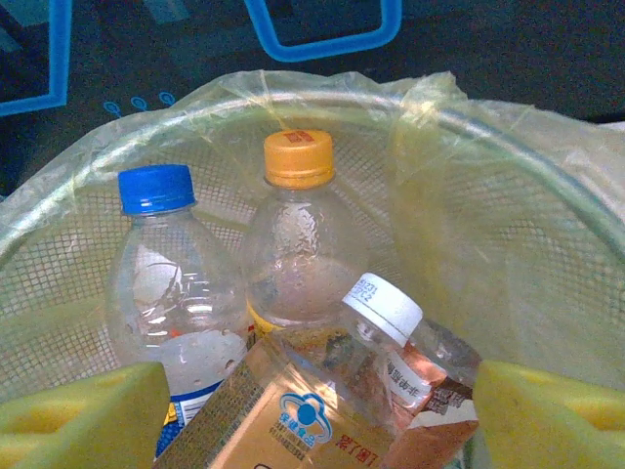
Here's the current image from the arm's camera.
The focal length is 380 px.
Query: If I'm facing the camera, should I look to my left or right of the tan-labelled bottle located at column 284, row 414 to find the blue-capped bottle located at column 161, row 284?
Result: right
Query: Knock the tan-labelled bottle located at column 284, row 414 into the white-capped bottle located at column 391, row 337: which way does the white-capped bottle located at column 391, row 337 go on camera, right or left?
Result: right
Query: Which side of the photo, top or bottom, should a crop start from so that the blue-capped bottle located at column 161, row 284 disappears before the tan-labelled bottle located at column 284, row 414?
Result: top
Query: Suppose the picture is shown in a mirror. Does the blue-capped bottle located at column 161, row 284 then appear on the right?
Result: yes
